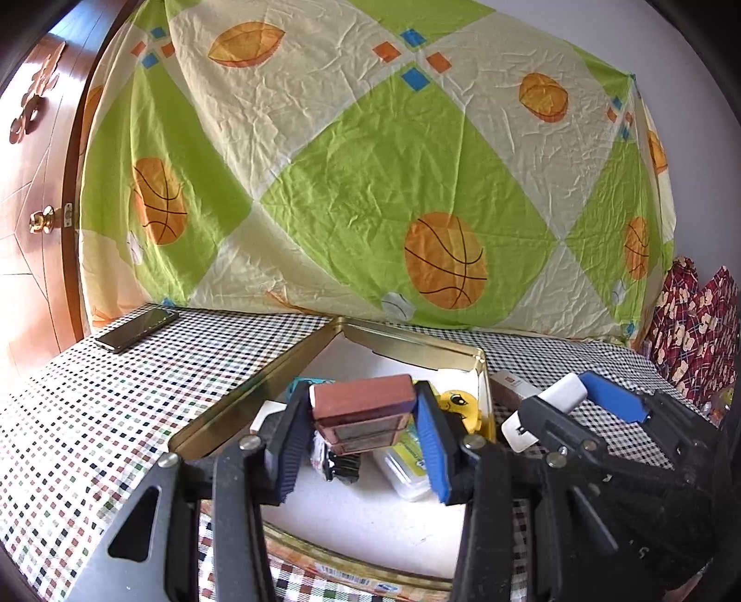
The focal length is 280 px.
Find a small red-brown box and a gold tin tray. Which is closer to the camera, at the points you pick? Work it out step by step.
Small red-brown box: at (364, 415), depth ≈ 10.4 cm
Gold tin tray: at (235, 410), depth ≈ 20.2 cm
Compare the depths: 10.4 < 20.2
Answer: small red-brown box
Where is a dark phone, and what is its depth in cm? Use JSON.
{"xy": [122, 337], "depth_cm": 31.4}
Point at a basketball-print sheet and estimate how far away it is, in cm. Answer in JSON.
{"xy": [438, 164], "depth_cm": 38.4}
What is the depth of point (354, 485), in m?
0.177
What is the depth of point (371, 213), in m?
0.410
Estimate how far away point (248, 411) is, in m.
0.218
